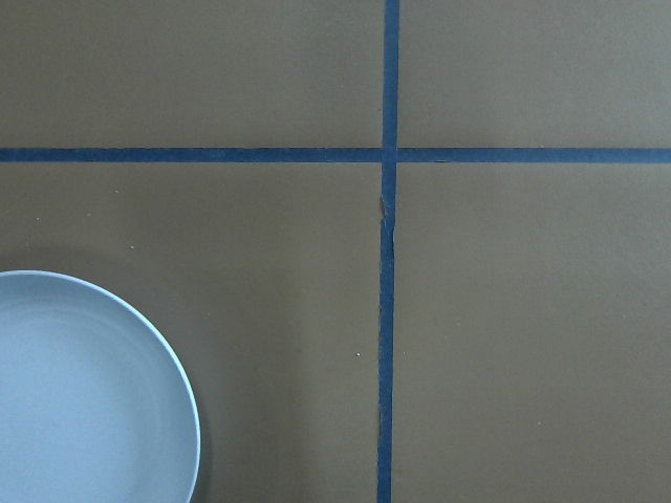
Q: Give me the range from the camera to the spot at column 55, row 206. Answer in m. A rough figure will do.
A: 0.35 m
Q: Locate a blue plate with one point. Not visible? Then just say not visible.
A: column 85, row 387
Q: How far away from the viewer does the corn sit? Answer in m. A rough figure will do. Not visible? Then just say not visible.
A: not visible
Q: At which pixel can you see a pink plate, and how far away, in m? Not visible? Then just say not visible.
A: not visible
